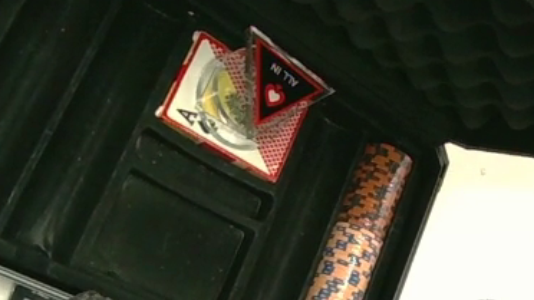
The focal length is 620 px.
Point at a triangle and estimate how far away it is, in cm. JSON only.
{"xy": [286, 83], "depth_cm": 40.6}
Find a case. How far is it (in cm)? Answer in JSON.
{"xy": [468, 7], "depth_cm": 29.4}
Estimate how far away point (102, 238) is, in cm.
39.0
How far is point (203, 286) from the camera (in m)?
0.425
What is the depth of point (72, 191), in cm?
38.3
